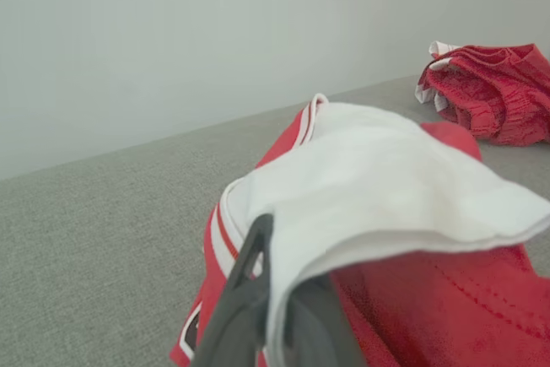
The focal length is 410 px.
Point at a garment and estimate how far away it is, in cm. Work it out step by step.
Pixel: (520, 101)
Opposite edges: (528, 144), (537, 50)
Apparent span = √((537 − 528)² + (144 − 50)²) = 94 px
Real span ≈ 7.5 cm
Depth = focal length × real span ÷ apparent span = 410 × 7.5 ÷ 94 = 32.7 cm
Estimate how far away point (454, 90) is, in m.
0.362
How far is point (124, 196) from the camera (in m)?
0.274
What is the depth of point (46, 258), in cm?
22.3
